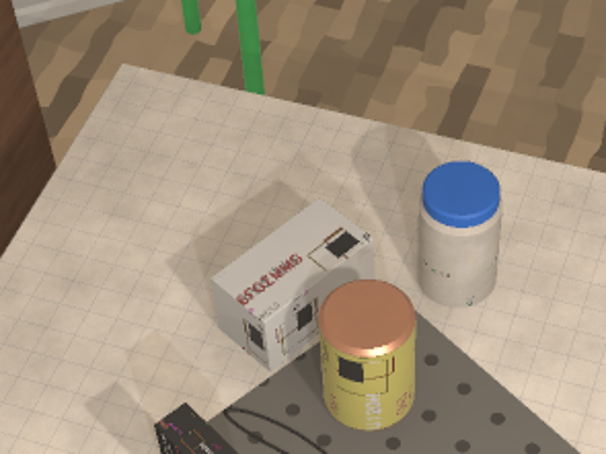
Euclidean the box located at (290, 282)–point (130, 348)	156 mm
distance point (329, 366) to point (222, 296)	123 mm
the box located at (290, 282) depth	1186 mm
viewer distance to point (360, 298)	1120 mm
measured depth of point (222, 296)	1197 mm
